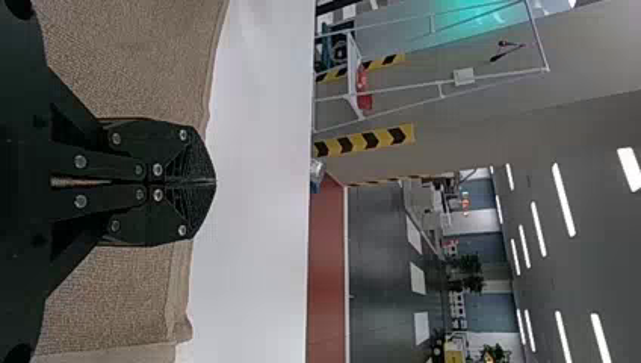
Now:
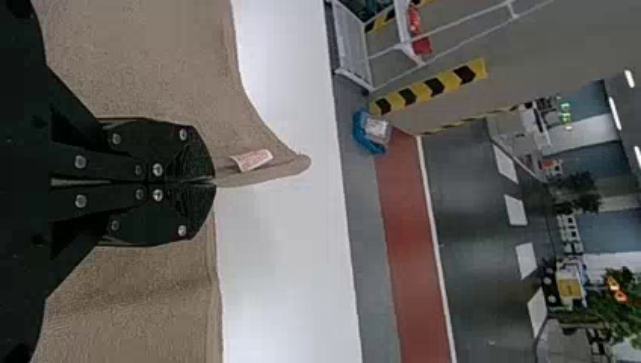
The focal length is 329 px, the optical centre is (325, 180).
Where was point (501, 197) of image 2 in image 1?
[407, 264]
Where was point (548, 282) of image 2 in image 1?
[437, 352]
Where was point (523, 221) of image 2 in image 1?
[423, 291]
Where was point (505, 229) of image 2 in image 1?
[407, 296]
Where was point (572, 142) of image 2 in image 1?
[466, 228]
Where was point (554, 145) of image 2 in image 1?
[453, 227]
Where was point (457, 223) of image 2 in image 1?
[368, 282]
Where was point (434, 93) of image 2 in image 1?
[368, 146]
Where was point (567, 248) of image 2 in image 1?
[455, 324]
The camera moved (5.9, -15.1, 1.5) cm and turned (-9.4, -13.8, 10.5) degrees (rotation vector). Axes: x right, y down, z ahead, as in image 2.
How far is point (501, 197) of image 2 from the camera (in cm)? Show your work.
Same point in image 1: (407, 264)
Lens distortion: small
With the camera's turn undone = (407, 264) rotated by (9.4, 13.8, -10.5) degrees = (505, 189)
Disparity in y = 189 - 197 = -8 px, too small to triangulate
Estimated depth ≈ 574.9 cm
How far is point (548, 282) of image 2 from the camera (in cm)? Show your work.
Same point in image 1: (437, 352)
Lens distortion: small
With the camera's turn undone = (437, 352) rotated by (9.4, 13.8, -10.5) degrees = (551, 274)
Disparity in y = 274 - 282 = -8 px, too small to triangulate
Estimated depth ≈ 738.9 cm
